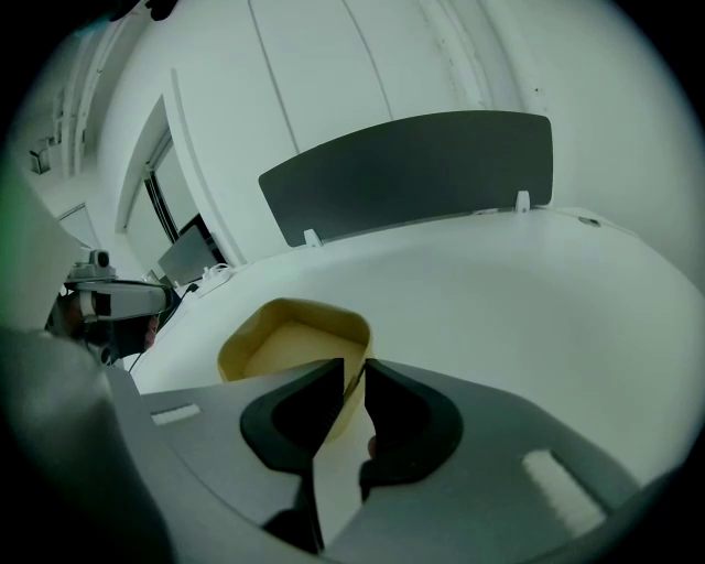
(1) Give me the depth of the dark panel at column 408, row 177. I need it in cm.
Solution: It's about 34.3 cm away.
(2) Give me the depth of point column 289, row 248. I need it in cm.
Solution: It's about 63.5 cm away.
(3) Give me the depth of point column 383, row 348. I need it in cm.
Solution: It's about 16.7 cm away.
(4) Give me the depth of point column 421, row 334. I need it in cm.
Solution: It's about 16.6 cm away.
(5) Give me the depth of point column 240, row 162. I need it in cm.
Solution: It's about 46.8 cm away.
(6) Give me the depth of point column 338, row 327. I need it in cm.
Solution: It's about 16.4 cm away.
